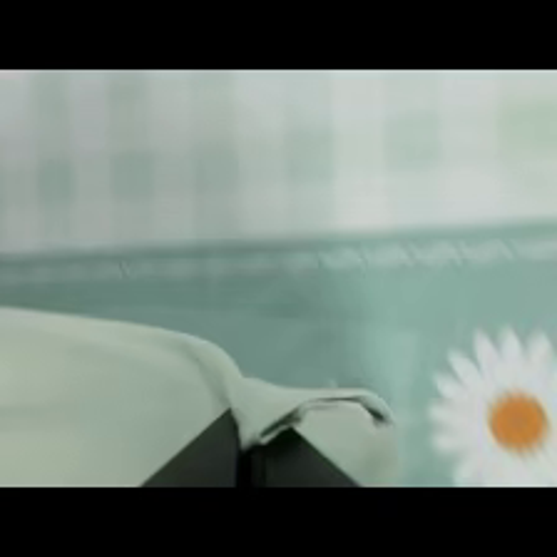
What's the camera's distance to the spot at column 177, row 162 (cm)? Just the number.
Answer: 49.0
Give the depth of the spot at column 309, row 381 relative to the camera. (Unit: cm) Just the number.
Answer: 44.7
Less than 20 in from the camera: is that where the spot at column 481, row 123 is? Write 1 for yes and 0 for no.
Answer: 1
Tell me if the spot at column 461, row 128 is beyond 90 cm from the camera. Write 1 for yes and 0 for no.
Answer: 0
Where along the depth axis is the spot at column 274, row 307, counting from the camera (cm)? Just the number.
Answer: 46.0
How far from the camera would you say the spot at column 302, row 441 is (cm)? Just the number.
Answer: 15.9
